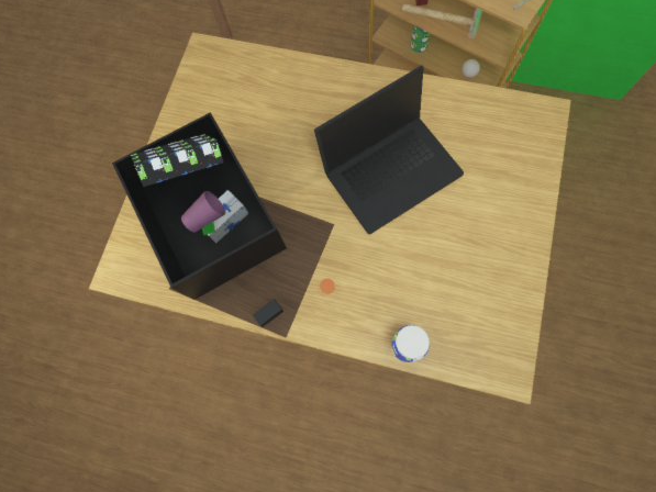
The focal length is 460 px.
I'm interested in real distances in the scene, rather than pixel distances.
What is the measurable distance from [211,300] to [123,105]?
1.738 metres

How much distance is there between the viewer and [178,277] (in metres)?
1.236

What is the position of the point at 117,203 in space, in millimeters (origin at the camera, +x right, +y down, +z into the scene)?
(-1084, -217, 2362)

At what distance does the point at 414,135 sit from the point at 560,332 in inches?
49.04

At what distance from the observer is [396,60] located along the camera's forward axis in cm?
206.3

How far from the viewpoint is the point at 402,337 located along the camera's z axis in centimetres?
112.1

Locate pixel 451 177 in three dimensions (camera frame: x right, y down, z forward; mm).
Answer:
(362, -202, 1350)

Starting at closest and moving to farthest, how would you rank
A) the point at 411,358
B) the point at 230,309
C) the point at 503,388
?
the point at 411,358 → the point at 503,388 → the point at 230,309

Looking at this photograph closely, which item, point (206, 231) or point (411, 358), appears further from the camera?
point (206, 231)

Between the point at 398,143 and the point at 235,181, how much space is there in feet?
1.661

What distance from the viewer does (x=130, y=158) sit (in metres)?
1.260

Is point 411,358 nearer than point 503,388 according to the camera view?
Yes

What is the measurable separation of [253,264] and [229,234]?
128mm

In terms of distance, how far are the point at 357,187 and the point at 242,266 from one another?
1.338 ft

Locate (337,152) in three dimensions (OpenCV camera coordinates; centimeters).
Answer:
(2.8, -26.9, 131.5)

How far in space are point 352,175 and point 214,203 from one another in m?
0.409

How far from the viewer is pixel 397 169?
1366mm

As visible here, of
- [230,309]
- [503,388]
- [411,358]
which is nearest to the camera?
[411,358]

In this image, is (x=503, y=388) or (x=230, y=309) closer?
(x=503, y=388)

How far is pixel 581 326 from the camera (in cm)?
205.0

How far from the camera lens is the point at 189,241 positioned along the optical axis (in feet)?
4.419

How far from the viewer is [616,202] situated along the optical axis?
220.8cm

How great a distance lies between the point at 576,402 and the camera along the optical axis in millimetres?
1959
